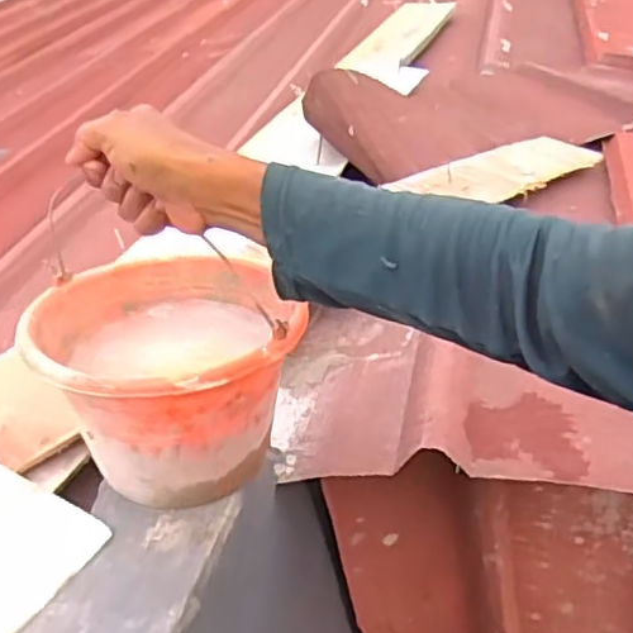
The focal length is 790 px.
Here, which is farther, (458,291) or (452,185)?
(452,185)

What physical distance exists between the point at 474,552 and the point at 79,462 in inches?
21.31

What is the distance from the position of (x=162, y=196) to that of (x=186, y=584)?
308mm

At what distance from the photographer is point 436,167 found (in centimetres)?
118.0

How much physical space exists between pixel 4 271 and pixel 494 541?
84.5 cm

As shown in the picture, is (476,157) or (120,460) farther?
(476,157)

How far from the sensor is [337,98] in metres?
1.24

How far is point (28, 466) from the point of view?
30.07 inches

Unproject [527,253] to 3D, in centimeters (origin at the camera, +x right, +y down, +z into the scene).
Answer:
(12.0, -3.6, 44.4)

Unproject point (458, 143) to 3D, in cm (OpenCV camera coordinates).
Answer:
(22.6, -27.4, 124.1)

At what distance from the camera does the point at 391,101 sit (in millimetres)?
1313

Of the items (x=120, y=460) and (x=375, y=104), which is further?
(x=375, y=104)

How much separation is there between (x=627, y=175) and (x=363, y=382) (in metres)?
0.60

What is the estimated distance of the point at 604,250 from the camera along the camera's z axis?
387 mm

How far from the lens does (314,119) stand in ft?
4.43

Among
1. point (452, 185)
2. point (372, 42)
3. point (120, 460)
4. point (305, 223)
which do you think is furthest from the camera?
point (372, 42)

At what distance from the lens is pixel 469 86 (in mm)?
1437

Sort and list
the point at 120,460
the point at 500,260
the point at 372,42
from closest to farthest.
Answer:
the point at 500,260 < the point at 120,460 < the point at 372,42

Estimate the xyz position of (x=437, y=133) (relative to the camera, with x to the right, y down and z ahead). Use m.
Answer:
(0.194, -0.293, 1.259)

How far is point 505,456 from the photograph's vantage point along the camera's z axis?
775 mm

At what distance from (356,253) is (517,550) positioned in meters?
0.68

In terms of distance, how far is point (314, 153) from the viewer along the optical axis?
4.629ft

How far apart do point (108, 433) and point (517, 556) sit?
0.62 m
